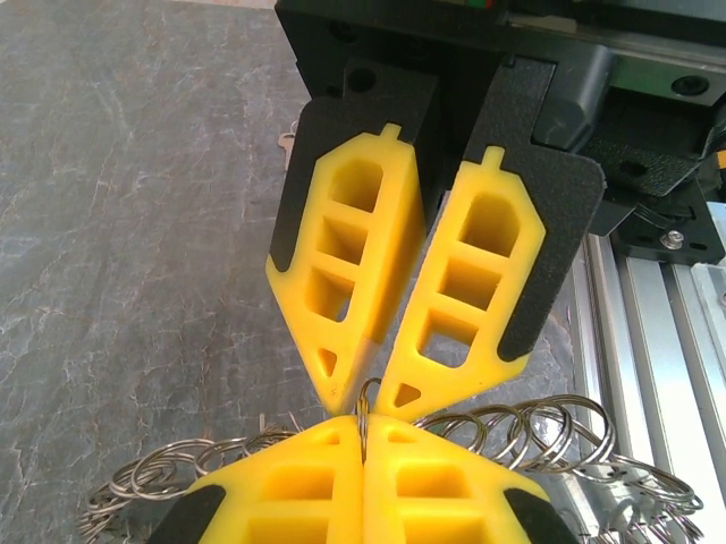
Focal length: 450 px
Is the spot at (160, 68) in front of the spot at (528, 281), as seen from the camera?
nope
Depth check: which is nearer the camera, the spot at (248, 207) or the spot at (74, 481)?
the spot at (74, 481)
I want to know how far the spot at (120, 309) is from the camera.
281 mm
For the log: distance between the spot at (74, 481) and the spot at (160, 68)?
424 mm
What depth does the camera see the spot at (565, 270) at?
81 mm
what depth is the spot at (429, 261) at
89 mm
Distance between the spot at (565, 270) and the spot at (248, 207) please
291 mm
